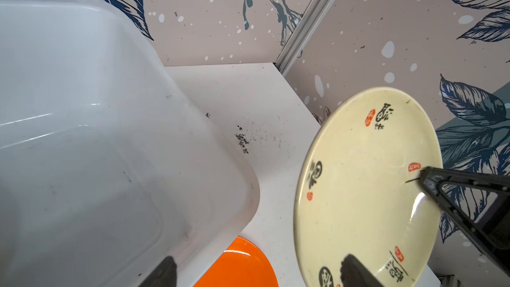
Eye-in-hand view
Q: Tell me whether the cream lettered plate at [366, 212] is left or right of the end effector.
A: right
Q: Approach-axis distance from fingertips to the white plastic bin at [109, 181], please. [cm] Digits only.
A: 18.1
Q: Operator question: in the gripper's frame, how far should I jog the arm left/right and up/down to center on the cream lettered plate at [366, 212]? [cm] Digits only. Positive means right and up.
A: [8.4, -3.0]
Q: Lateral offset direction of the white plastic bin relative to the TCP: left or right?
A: left
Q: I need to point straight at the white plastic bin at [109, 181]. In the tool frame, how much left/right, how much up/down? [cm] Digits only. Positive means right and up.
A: [-20.0, -8.7]
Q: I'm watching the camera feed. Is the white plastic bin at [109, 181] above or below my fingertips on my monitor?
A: above
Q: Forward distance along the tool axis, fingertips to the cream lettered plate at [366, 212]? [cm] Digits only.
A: 6.1
